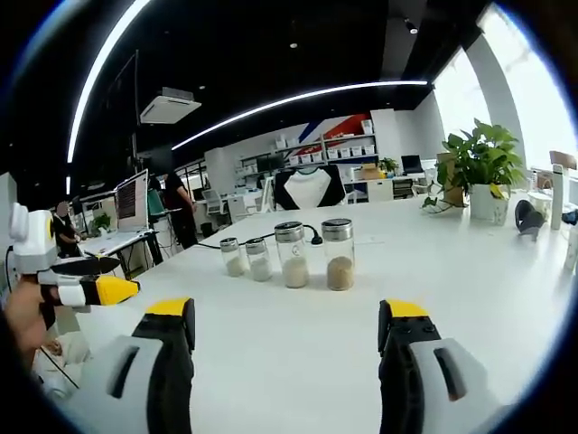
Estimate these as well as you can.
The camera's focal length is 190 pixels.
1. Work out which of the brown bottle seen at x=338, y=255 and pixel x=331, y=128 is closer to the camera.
It looks like the brown bottle seen at x=338, y=255 is nearer.
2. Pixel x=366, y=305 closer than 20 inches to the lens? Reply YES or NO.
YES
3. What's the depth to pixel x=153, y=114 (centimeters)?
That's 227.4 centimeters.
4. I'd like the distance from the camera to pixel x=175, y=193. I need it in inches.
74.2 inches.
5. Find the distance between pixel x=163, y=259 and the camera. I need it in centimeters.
That's 174.7 centimeters.
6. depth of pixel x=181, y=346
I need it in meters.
The camera is 0.058 meters from pixel x=181, y=346.
